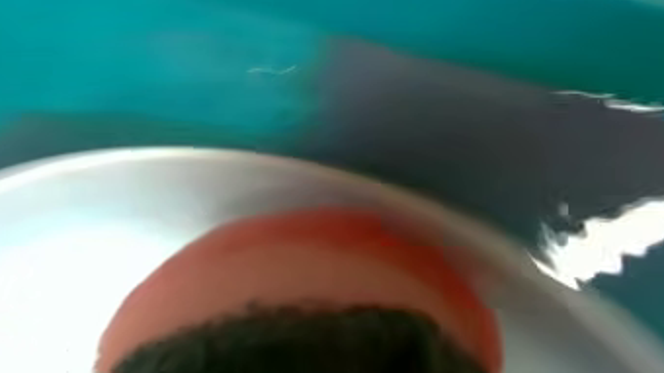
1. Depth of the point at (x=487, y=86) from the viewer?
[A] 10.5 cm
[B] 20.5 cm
A
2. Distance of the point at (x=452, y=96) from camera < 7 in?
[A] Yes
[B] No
A
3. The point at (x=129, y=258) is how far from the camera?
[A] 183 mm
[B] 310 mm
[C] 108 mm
C
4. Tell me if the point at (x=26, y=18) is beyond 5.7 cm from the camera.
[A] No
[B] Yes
B
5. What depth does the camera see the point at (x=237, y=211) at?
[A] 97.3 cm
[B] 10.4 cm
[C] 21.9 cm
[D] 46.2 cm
B
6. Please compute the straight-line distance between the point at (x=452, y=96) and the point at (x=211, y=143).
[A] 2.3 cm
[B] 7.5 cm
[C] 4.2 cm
C
